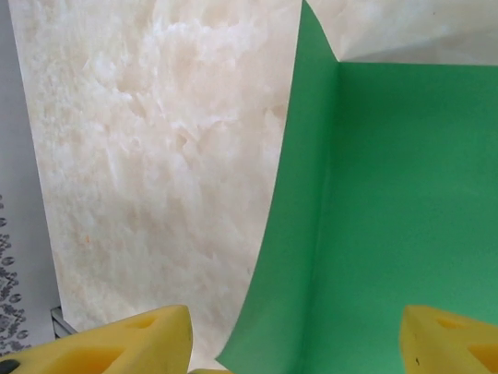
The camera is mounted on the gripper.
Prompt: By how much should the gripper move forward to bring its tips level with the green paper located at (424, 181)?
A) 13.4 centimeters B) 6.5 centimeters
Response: B

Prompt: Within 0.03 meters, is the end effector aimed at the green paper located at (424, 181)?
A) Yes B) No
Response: B

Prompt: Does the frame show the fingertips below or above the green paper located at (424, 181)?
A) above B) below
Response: B

